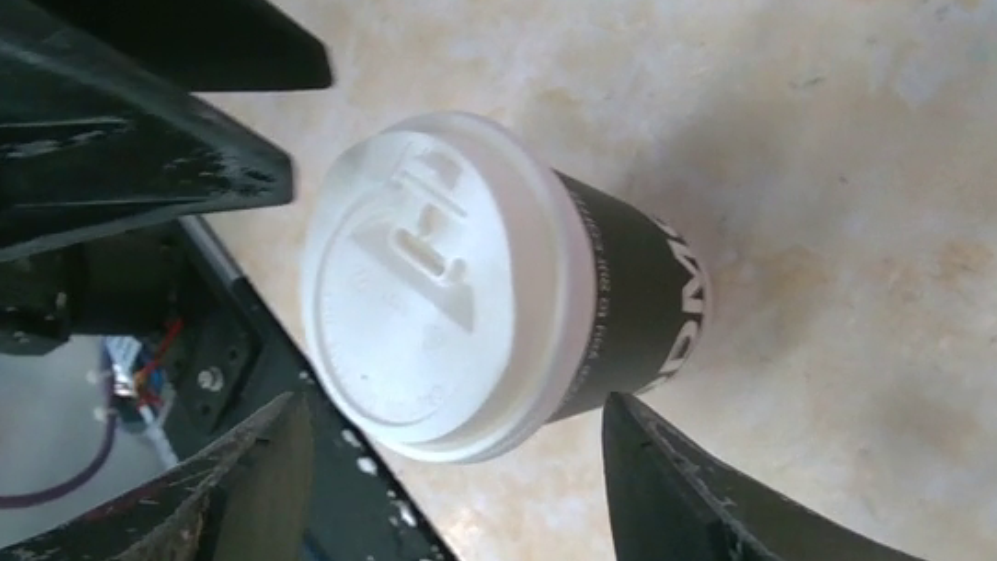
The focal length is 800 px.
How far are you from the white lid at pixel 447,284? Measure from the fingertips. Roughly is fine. roughly 2 inches
